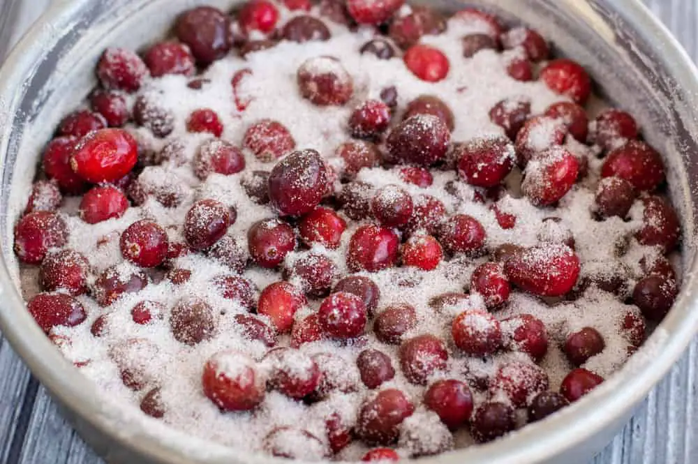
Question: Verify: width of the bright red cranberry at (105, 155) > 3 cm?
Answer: No

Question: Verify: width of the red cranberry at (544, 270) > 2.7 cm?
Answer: No

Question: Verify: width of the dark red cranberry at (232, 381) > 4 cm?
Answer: No

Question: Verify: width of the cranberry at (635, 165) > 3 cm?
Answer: No

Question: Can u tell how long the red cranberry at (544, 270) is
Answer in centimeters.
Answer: 2.1

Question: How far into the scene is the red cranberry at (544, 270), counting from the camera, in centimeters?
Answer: 35.7

